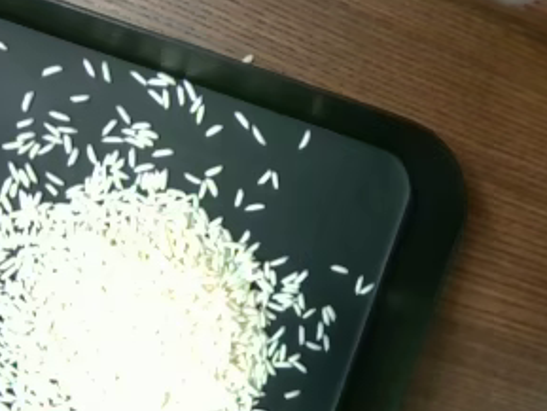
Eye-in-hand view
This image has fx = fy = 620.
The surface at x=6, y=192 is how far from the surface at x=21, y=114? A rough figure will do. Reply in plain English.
The surface at x=21, y=114 and the surface at x=6, y=192 sit about 26 mm from each other.
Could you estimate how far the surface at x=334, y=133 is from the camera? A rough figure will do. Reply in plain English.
Relative to the camera, the surface at x=334, y=133 sits at a depth of 209 mm.
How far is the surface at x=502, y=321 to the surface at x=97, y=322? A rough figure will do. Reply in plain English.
The distance from the surface at x=502, y=321 to the surface at x=97, y=322 is 145 mm.
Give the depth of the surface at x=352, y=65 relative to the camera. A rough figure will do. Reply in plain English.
The surface at x=352, y=65 appears at a camera distance of 209 mm.
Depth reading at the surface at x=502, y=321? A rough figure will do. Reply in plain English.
The distance from the camera to the surface at x=502, y=321 comes out to 217 mm.
